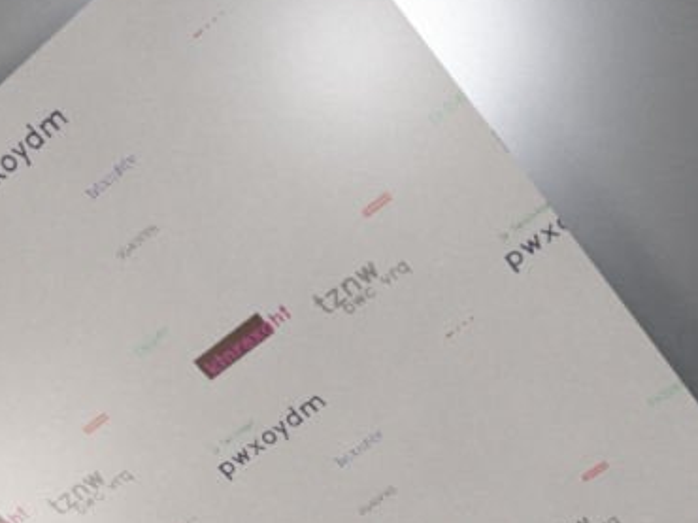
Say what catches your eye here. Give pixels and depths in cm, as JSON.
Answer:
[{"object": "book", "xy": [299, 367], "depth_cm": 18.5}]

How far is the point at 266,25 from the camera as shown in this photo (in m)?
0.165

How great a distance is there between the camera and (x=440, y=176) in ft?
0.567

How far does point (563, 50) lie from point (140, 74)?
7.8 centimetres

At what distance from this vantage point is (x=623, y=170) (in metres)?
0.183

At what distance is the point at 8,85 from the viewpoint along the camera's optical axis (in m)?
0.168

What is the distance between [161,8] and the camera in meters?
0.164

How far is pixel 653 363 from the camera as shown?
0.184m

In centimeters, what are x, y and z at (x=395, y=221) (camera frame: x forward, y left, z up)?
(17.6, -0.9, 0.7)

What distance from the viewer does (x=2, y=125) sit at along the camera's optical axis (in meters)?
0.170

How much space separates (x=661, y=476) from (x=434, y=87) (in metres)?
0.094

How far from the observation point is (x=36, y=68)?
16.7cm

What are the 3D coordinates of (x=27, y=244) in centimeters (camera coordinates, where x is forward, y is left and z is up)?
(17.8, 6.1, 0.3)
